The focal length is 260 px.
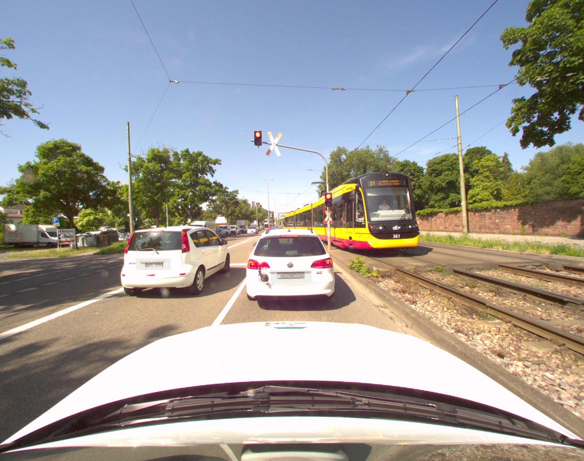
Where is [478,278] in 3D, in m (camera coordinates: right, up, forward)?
(4.64, -1.18, 6.67)

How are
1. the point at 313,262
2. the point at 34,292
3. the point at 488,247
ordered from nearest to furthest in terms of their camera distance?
the point at 313,262 < the point at 34,292 < the point at 488,247

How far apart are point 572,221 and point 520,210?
2976mm

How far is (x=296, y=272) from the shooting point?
4.58 metres

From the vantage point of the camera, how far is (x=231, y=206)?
54800 mm

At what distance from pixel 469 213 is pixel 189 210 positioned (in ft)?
105

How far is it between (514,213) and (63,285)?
75.6 ft

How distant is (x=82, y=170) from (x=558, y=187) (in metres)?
86.4

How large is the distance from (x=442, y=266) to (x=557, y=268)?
10.2 ft

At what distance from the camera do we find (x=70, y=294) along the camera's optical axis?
6.05 m

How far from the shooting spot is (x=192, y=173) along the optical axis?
1367 inches

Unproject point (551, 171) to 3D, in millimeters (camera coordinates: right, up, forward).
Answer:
(59766, 13625, 61775)

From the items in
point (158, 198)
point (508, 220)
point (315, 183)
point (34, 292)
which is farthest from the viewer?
point (315, 183)

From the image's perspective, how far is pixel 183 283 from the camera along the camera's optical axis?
17.6 ft

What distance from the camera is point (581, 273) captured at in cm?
704

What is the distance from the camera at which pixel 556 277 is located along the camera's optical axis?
6.38m

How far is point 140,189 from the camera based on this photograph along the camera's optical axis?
21870mm

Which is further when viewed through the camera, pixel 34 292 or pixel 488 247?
pixel 488 247

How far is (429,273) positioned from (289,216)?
31.9 m

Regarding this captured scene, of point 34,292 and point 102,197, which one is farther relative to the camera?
point 102,197

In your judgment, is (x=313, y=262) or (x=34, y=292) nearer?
(x=313, y=262)

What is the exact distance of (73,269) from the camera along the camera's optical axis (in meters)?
10.7

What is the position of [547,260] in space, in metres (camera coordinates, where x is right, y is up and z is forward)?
(7.86, -0.89, 8.30)
